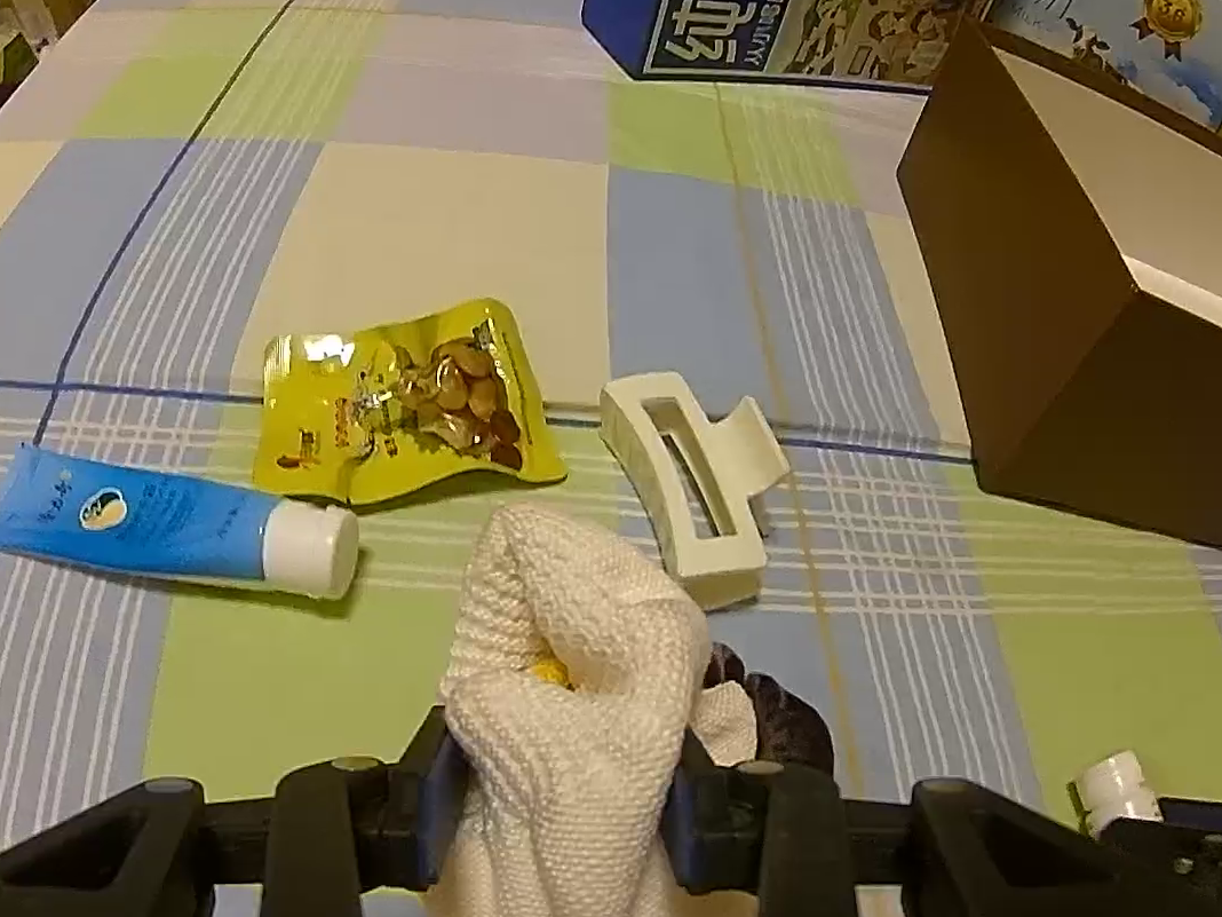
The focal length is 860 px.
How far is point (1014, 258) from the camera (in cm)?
32.2
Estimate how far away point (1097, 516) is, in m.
0.34
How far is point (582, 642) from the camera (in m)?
0.14
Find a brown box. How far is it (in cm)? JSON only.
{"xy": [1176, 350], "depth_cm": 25.2}
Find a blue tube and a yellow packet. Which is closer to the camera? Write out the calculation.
Blue tube: pixel (172, 526), depth: about 25.1 cm
Yellow packet: pixel (375, 412), depth: about 29.6 cm
Comparison: 25.1 < 29.6
Closer: blue tube
